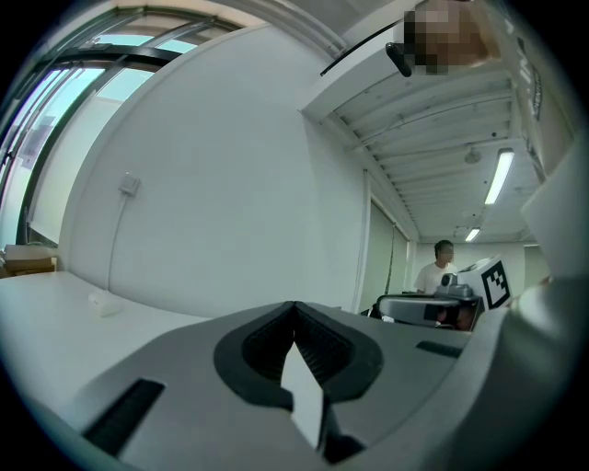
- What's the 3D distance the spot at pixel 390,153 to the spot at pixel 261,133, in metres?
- 1.721 metres.
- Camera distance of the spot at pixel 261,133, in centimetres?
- 80.7 centimetres.
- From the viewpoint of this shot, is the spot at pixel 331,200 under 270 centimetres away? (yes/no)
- Yes.
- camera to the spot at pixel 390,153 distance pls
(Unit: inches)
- 59.1 inches.
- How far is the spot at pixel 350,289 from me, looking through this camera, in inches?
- 53.3 inches.
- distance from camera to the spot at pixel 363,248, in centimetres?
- 149.8 centimetres.
